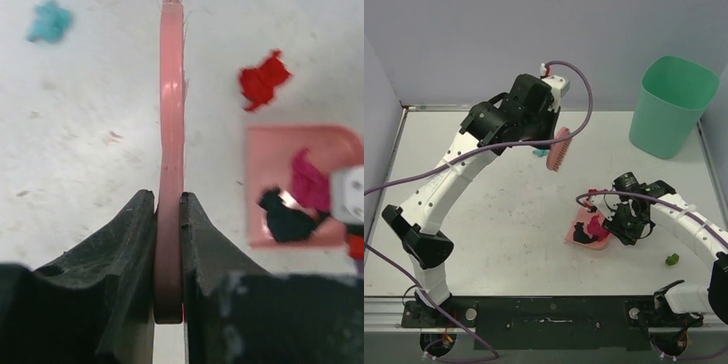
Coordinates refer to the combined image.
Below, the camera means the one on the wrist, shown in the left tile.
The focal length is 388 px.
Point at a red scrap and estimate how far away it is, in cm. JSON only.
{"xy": [263, 79], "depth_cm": 46.2}
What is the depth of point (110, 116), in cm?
45.7
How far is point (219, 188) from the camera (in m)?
0.468
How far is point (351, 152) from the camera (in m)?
0.460
